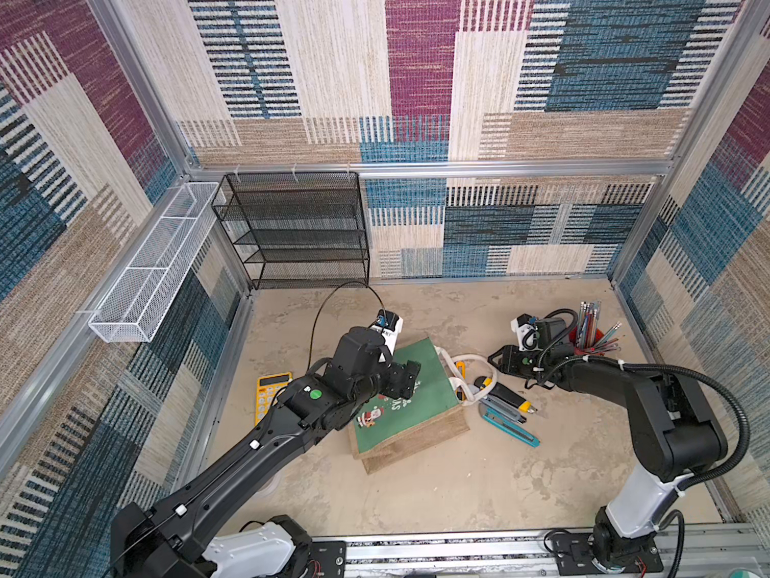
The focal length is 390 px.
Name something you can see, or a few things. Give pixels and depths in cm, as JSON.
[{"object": "black wire mesh shelf", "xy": [286, 229], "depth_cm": 111.4}, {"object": "white wire mesh tray", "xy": [195, 206], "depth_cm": 93.7}]
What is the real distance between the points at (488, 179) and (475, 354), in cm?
46.1
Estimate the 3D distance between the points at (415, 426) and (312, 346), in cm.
29.5
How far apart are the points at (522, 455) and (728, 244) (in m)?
0.631
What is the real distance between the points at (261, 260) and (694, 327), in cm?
117.9
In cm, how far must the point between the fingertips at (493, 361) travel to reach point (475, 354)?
8.0
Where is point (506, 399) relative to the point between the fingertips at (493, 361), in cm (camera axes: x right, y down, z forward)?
2.8, 9.1, -2.3
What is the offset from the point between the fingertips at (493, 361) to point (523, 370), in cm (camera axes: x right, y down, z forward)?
4.6, 1.0, -10.9
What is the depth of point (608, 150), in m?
0.949
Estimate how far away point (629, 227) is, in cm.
113.3
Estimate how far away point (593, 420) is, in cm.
93.4
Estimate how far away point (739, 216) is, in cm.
78.8
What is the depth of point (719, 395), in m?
0.858
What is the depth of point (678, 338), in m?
0.991
